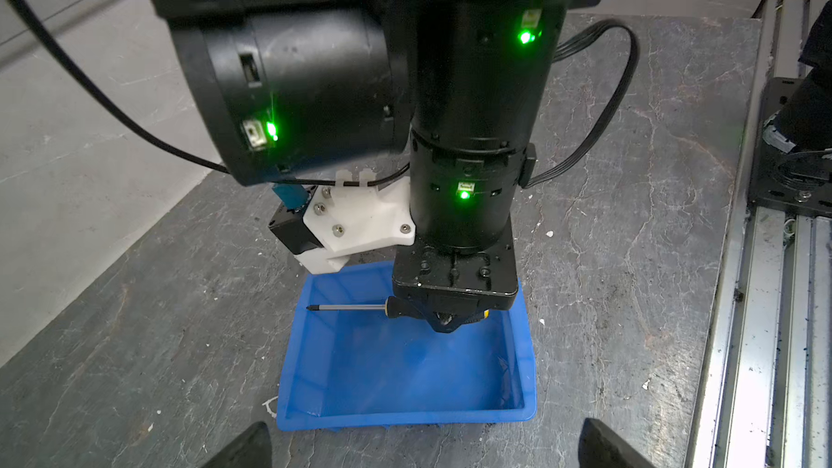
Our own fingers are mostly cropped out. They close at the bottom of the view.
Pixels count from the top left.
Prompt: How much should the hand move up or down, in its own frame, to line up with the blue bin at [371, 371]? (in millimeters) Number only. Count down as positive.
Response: 136

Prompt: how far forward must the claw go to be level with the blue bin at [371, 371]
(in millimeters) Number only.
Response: 172

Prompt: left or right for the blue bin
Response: left

